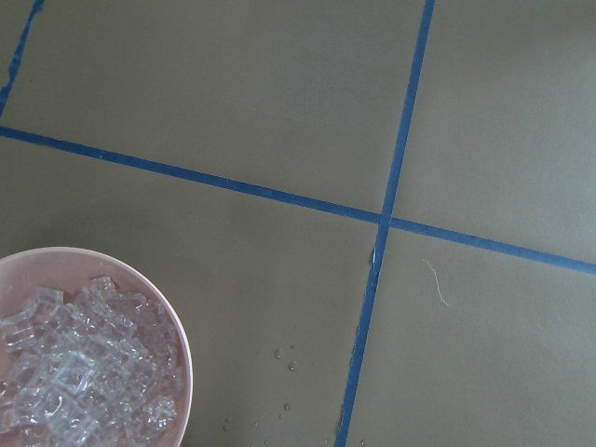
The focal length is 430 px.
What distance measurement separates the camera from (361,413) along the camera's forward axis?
1.310 feet

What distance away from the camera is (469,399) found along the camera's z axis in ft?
1.329

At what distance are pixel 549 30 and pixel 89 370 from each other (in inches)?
22.33

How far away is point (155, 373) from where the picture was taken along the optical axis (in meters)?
0.362

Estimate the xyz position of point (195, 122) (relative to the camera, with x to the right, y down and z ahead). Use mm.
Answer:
(-105, -101, 436)

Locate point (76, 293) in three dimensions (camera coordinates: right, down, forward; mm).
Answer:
(-194, 62, 375)

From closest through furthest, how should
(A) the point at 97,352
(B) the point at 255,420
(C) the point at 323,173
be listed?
(A) the point at 97,352 → (B) the point at 255,420 → (C) the point at 323,173

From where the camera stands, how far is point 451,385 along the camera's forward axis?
407 millimetres

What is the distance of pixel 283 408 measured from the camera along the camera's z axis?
39.7 centimetres

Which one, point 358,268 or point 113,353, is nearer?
point 113,353

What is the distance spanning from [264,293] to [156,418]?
0.454ft

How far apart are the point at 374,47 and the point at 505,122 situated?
158 millimetres

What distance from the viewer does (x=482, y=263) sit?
0.426 metres

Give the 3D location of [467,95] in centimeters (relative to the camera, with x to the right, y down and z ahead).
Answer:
(17.7, -13.3, 45.3)

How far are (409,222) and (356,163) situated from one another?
0.079 m

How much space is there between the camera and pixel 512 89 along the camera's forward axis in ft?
1.495

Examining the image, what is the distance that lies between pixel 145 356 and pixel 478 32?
465 mm

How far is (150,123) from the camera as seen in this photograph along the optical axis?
434 mm

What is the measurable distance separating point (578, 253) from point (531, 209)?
64 mm

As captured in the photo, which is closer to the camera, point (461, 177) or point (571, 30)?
point (461, 177)

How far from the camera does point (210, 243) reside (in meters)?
0.418

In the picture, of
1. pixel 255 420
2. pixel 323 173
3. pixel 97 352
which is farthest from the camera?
pixel 323 173

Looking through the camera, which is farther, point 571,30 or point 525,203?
point 571,30
